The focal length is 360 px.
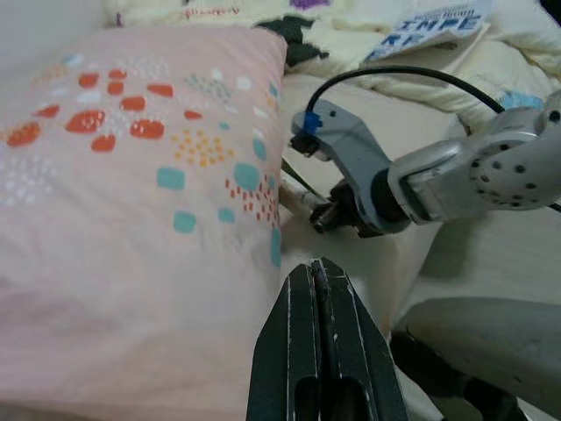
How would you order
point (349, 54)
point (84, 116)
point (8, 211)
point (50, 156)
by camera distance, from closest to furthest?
point (8, 211) → point (50, 156) → point (84, 116) → point (349, 54)

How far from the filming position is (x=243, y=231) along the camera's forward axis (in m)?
0.310

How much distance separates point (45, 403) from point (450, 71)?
65.3 centimetres

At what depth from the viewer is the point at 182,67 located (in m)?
0.460

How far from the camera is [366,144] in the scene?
30.4cm

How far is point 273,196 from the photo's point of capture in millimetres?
369

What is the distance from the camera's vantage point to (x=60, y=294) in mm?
236

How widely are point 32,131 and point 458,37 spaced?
24.15 inches

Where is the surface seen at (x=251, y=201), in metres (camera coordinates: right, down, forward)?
(-0.033, -0.010, 0.337)

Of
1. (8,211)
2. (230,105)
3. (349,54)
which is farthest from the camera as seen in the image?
(349,54)

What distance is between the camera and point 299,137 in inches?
12.36

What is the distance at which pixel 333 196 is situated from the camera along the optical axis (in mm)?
348

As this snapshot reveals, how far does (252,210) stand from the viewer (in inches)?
13.08

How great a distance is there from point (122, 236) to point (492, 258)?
864mm

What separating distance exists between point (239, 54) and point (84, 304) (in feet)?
1.399

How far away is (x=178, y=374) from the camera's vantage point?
235 millimetres

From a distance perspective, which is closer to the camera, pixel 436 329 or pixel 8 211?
pixel 8 211

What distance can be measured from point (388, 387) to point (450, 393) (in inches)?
16.07

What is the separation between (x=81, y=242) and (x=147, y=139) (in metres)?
0.126

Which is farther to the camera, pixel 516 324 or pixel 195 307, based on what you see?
pixel 516 324

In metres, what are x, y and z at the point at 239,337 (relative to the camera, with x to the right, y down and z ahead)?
(-0.034, 0.092, 0.259)

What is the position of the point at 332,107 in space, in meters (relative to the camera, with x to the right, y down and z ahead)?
(0.041, -0.090, 0.306)
